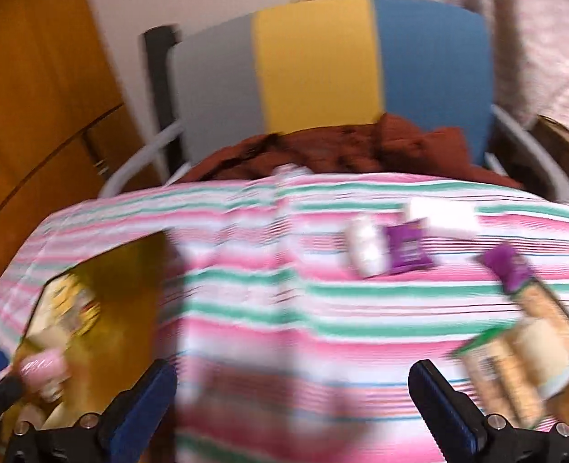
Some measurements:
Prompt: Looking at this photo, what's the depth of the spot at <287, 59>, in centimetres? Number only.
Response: 77.7

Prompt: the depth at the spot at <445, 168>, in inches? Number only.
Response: 15.0

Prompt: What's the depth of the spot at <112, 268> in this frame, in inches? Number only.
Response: 13.6

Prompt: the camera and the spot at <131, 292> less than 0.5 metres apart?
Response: yep

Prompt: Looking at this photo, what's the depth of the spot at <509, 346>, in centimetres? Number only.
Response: 16.9

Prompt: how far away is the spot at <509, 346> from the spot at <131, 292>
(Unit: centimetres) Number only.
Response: 43.4

